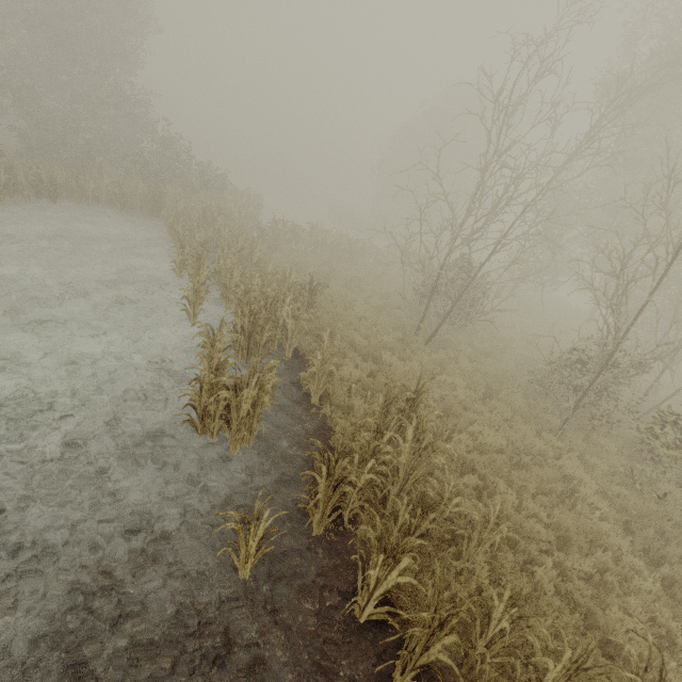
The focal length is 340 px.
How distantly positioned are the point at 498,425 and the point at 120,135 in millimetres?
32527

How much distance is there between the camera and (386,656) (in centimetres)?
404

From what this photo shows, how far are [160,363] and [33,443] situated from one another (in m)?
2.96

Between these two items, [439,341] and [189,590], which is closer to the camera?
[189,590]

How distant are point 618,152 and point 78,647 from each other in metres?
16.4

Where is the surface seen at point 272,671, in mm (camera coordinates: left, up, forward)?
(742, -3572, 3682)

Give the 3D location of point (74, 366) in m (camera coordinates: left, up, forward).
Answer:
(5.75, -0.54, 7.34)

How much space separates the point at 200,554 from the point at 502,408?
796cm

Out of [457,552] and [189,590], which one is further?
[457,552]

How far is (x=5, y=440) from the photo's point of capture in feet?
17.7

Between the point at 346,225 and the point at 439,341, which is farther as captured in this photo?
the point at 346,225

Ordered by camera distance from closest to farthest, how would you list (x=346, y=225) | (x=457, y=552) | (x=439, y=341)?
(x=457, y=552), (x=439, y=341), (x=346, y=225)

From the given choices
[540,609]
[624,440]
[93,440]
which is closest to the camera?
[540,609]

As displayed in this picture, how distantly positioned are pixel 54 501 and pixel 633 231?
26.8 m

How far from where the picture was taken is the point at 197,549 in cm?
461

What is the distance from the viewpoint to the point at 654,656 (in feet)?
15.4

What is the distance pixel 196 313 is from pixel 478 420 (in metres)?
8.25

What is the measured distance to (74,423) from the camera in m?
6.00

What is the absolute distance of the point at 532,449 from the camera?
839 centimetres

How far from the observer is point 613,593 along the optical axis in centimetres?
558

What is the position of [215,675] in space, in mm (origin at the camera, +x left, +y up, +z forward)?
(1306, -3484, 3557)

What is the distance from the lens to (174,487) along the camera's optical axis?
535 centimetres

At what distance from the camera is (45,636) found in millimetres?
3510
